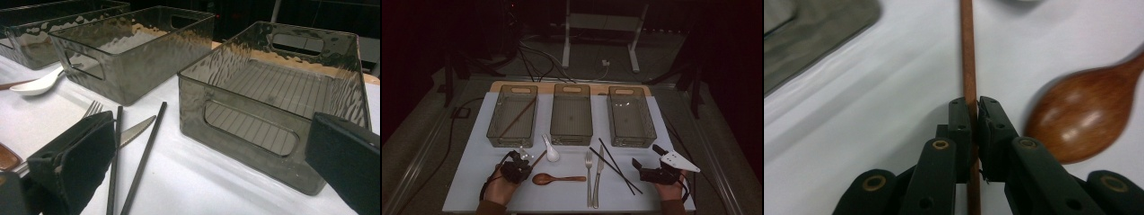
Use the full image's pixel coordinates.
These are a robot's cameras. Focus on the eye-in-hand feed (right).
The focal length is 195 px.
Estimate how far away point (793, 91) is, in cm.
11.8
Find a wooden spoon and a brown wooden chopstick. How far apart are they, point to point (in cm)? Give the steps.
Wooden spoon: pixel (1082, 118), depth ~ 9.6 cm
Brown wooden chopstick: pixel (968, 54), depth ~ 11.5 cm
Difference across the image ~ 6.6 cm
Depth difference = 11.5 - 9.6 = 1.9 cm
Straight-line distance = sqrt(difference across the image**2 + depth difference**2) = sqrt(6.6**2 + 1.9**2) = 6.9 cm
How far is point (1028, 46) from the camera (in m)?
0.119
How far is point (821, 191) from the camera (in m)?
0.107
